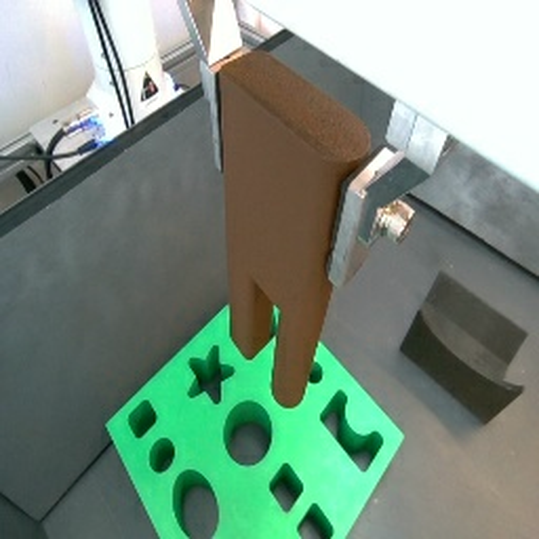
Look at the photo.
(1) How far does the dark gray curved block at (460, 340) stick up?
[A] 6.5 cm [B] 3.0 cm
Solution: A
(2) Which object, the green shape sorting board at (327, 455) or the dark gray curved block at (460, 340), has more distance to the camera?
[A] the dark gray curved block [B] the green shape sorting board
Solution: A
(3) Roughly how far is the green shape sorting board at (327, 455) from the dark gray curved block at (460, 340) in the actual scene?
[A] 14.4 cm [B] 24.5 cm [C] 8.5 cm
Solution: B
